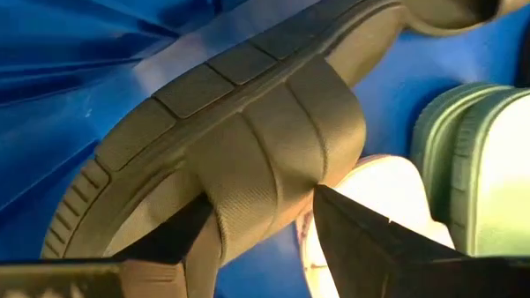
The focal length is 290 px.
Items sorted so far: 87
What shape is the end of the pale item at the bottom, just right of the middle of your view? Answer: Rounded
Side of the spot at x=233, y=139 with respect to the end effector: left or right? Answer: Pretty sure it's left.
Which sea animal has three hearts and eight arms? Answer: An octopus
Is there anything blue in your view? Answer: Yes, there is.
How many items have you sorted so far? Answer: 87 items
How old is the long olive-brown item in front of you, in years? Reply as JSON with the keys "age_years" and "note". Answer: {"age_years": null, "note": "can't tell from the photo"}
